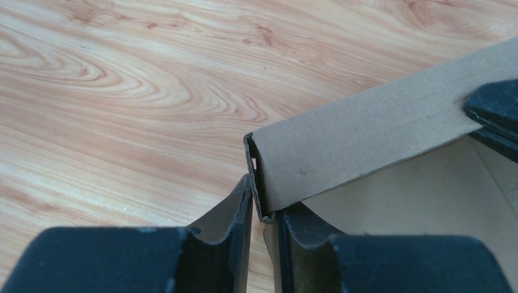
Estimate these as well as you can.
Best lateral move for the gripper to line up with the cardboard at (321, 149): right.
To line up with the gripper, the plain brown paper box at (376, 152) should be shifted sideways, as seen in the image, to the left.
